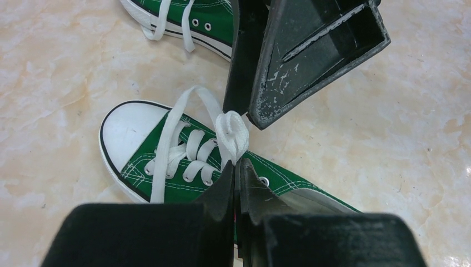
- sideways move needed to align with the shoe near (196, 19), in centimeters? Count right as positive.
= -5
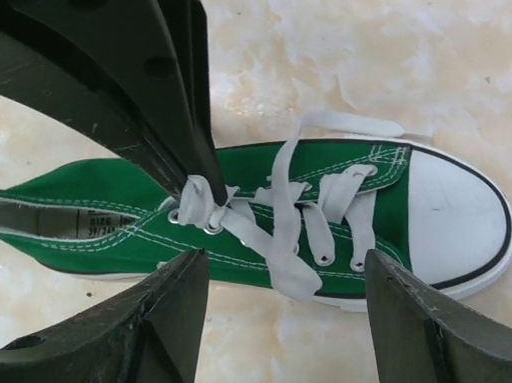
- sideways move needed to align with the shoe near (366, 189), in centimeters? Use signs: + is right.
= 4
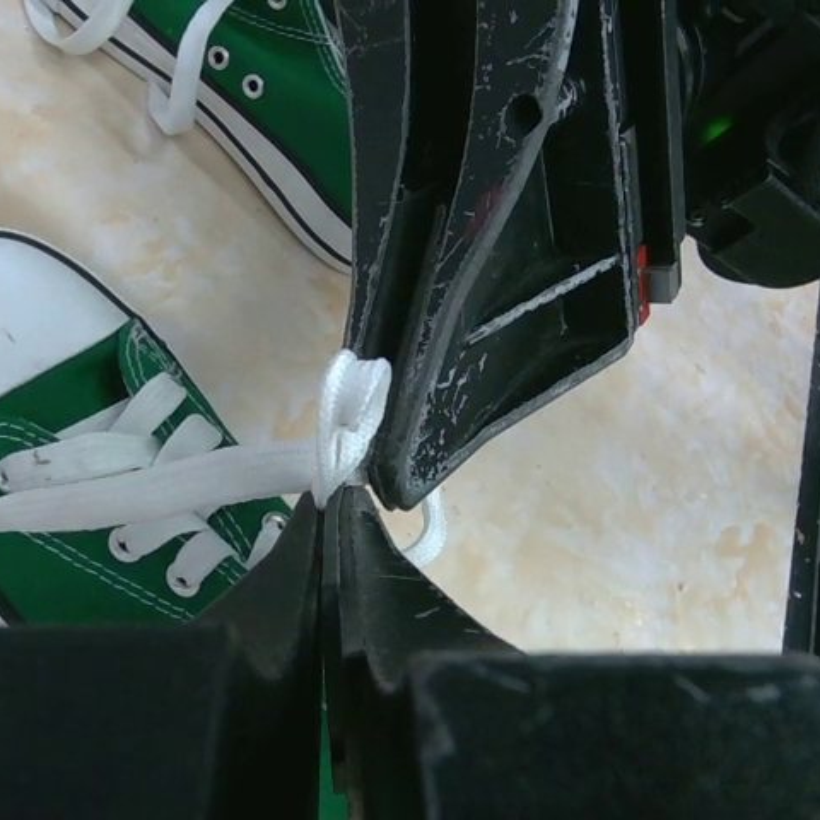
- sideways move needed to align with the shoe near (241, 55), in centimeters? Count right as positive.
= -4
